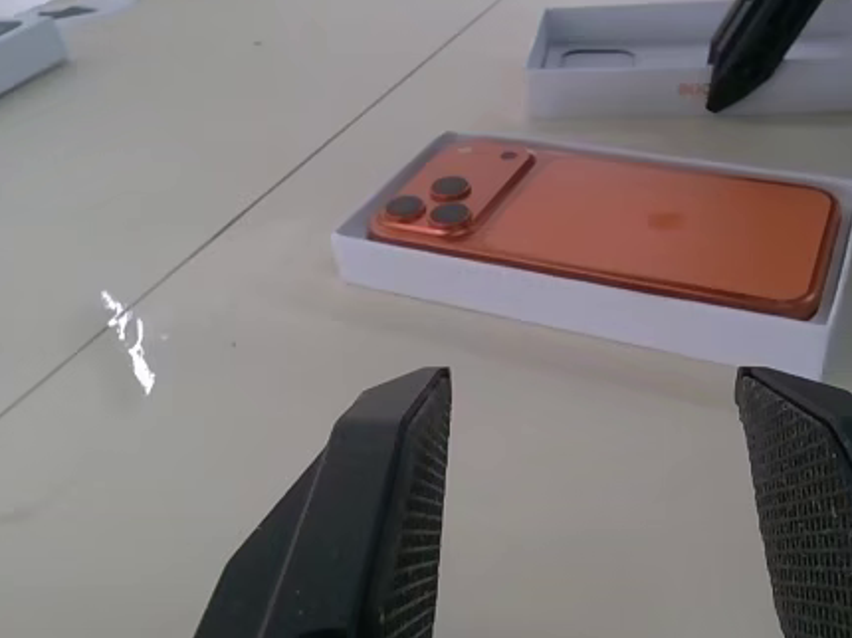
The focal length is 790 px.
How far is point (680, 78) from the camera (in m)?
0.374
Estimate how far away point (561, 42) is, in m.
0.455
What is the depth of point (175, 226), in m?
0.339
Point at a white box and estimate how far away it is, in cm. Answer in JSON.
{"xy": [708, 331], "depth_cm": 23.8}
